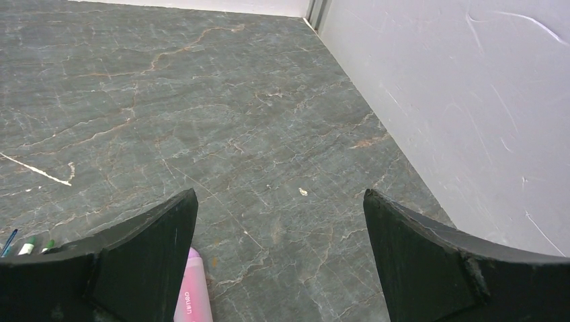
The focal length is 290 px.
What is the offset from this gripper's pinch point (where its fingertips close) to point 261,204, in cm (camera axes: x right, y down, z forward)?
(-1.9, 2.2, 11.4)

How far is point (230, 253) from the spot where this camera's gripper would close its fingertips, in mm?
105

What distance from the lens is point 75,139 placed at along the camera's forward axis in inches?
10.47

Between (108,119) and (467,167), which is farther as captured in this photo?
(467,167)

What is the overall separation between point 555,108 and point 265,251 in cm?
27.4

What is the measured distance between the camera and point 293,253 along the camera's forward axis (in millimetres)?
241

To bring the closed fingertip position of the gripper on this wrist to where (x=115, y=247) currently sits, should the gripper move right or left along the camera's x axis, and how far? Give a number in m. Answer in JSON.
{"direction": "left", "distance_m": 0.043}

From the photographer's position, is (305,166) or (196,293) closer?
(196,293)

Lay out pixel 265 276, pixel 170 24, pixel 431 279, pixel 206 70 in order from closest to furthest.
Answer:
pixel 431 279, pixel 265 276, pixel 206 70, pixel 170 24

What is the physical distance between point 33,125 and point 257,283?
0.819ft

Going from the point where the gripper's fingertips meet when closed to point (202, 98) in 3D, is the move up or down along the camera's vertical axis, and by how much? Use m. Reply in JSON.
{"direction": "up", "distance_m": 0.090}

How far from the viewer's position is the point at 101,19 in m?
0.398

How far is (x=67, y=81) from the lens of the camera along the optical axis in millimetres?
310

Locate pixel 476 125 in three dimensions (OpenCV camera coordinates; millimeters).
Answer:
(207, -40, 309)

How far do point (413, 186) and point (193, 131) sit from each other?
247 millimetres

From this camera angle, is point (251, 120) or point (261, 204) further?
point (251, 120)

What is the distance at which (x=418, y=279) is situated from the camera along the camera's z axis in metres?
0.089

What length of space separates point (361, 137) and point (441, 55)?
13.1 cm

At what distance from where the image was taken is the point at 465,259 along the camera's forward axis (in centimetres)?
6.6

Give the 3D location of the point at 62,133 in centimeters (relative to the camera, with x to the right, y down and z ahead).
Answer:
(-20.5, -2.7, 26.7)

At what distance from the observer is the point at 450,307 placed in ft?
0.236

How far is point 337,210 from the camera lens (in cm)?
27.8

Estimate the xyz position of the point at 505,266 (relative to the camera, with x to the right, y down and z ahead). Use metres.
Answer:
(0.042, 0.020, 0.055)

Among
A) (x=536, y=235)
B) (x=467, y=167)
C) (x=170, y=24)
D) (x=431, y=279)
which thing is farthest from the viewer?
(x=170, y=24)

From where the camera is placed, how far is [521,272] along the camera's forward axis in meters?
0.051

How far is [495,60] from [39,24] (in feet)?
1.725

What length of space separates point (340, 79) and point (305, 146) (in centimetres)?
16.2
